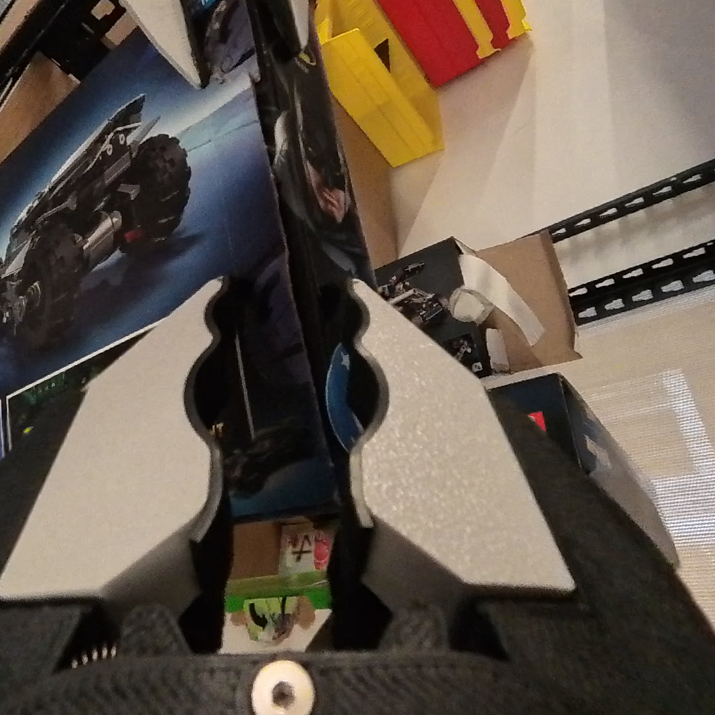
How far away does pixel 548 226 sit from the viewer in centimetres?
79.4

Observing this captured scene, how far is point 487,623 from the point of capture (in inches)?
2.55

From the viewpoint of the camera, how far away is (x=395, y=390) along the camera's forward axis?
9.6 centimetres

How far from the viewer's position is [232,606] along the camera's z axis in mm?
272

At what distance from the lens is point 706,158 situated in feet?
2.309

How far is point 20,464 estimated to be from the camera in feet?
0.246

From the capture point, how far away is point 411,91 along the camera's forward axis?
3.440 ft

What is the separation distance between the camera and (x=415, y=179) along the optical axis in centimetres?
100.6

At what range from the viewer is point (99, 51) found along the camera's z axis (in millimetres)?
409
